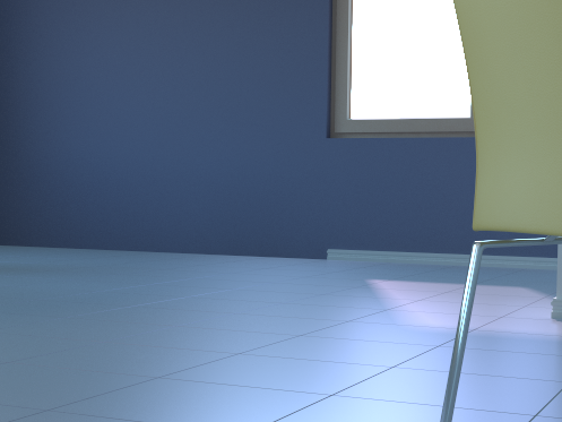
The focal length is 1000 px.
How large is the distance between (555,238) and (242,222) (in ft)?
15.3

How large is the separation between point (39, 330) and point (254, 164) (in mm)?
3442

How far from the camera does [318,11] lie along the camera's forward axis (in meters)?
5.91

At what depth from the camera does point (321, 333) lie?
2.76m

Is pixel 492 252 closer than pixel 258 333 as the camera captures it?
No

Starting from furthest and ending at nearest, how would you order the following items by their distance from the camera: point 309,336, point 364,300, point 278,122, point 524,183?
1. point 278,122
2. point 364,300
3. point 309,336
4. point 524,183

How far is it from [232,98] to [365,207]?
109 cm

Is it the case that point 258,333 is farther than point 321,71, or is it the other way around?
point 321,71

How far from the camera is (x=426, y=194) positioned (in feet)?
18.5

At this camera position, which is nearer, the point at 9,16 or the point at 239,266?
the point at 239,266

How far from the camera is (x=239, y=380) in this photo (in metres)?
2.04

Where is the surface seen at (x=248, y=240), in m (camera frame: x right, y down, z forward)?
(-0.20, 0.18, 6.12)

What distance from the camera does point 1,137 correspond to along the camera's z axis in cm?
693

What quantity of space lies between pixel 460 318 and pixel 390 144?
4.25m

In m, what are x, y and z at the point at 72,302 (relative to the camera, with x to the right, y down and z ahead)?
(-0.71, 0.31, 3.45)

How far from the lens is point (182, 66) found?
6309 millimetres

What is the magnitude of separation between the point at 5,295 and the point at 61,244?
3111mm

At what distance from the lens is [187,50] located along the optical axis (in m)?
6.29

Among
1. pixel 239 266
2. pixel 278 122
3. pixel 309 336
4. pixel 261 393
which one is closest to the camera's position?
pixel 261 393

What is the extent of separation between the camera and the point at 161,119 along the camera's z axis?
6379mm

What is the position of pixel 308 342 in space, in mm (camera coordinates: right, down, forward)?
(70, 340, 2584)

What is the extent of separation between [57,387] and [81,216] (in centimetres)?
478

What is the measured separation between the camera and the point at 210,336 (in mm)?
2670
